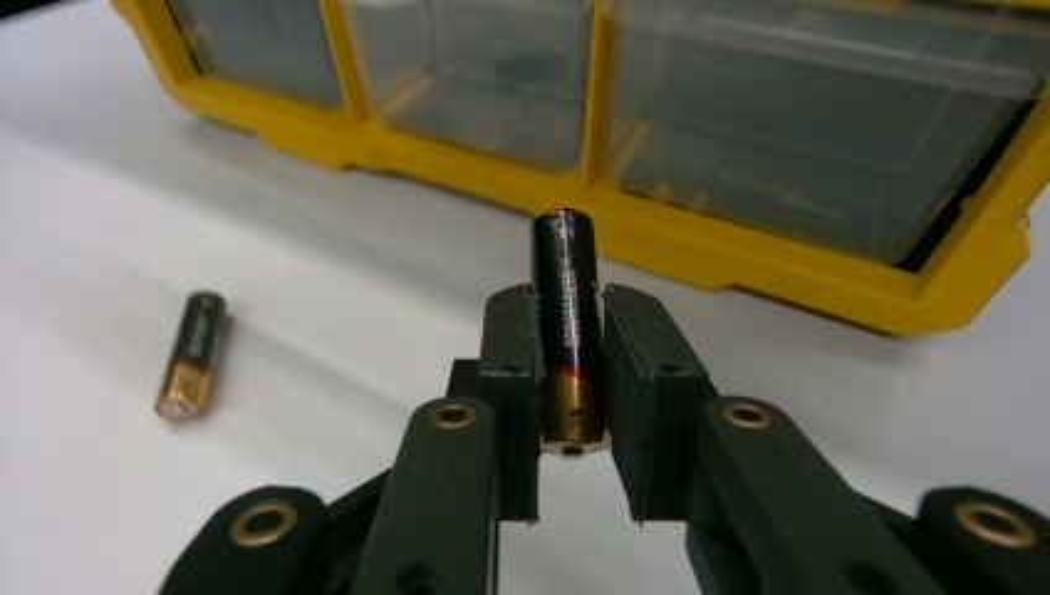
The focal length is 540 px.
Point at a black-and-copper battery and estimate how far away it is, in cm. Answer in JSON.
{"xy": [184, 397], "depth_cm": 16.9}
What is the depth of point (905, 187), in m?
0.165
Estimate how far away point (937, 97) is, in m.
0.146
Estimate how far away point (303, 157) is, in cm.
27.9
